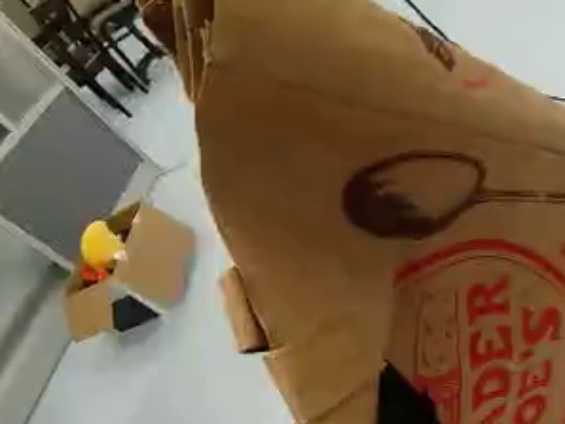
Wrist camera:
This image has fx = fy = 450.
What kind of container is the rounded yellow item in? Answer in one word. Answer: Box
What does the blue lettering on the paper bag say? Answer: The lettering is red, not blue.
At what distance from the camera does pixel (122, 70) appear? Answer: 5.53m
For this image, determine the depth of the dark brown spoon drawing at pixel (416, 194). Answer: 0.14m
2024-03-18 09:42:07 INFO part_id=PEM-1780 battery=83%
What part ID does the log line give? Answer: PEM-1780
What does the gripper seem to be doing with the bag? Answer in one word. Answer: Handling
